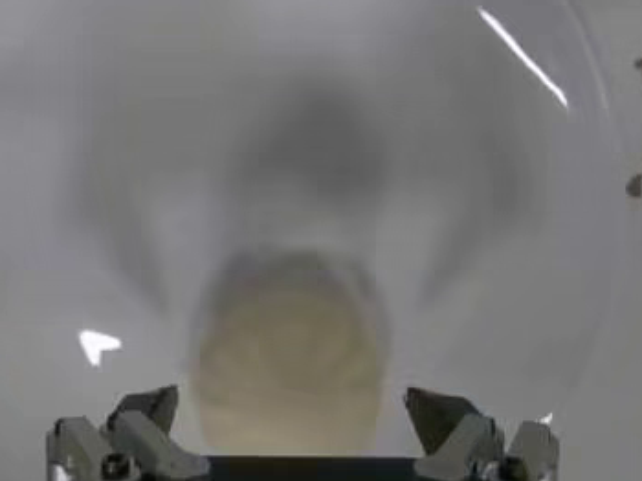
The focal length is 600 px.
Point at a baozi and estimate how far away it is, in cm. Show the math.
Position in the image: (288, 358)
Opposite edges: (199, 352), (386, 352)
Size in pixels = 386 - 199 = 187 px
Real size: about 8.5 cm
Distance = focal length * real size / size in pixels = 600 * 8.5 / 187 = 27.3 cm
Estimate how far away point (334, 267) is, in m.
0.271
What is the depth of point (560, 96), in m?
0.262
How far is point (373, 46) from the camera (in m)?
0.264
